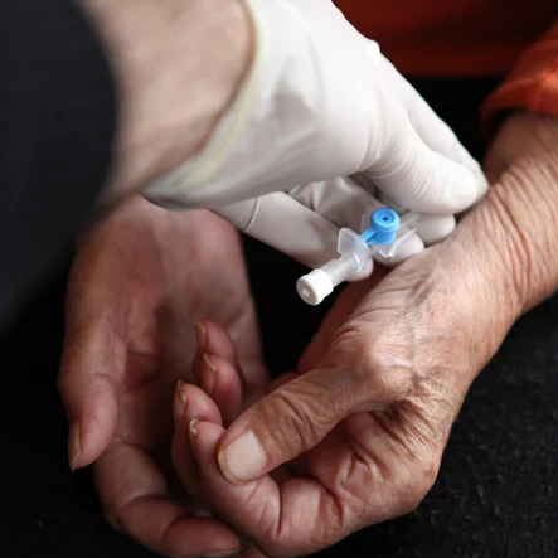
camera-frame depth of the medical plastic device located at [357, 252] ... 36 cm.
